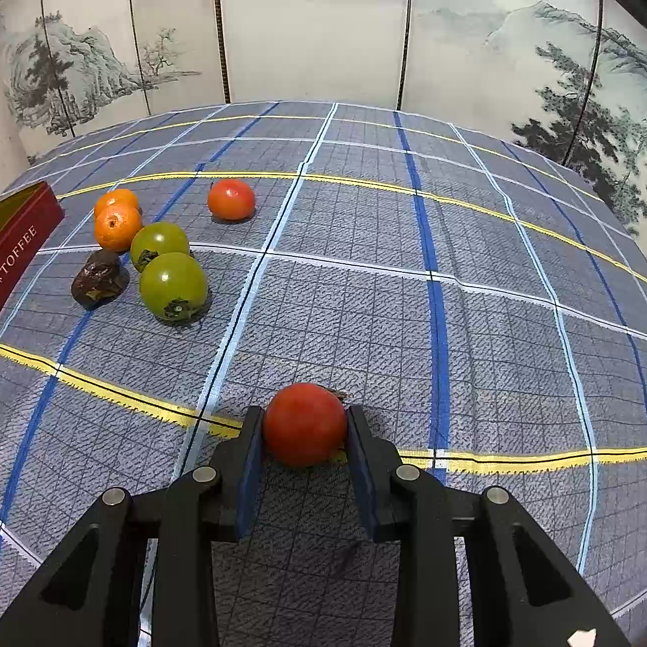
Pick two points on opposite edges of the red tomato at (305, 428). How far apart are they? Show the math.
Physical size: about 3.0 cm
Endpoints: (289, 386), (319, 462)
Apparent size = sqrt((319 - 289)^2 + (462 - 386)^2) = 82 px
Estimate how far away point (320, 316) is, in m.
0.16
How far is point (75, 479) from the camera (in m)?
0.11
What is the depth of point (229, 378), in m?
0.14
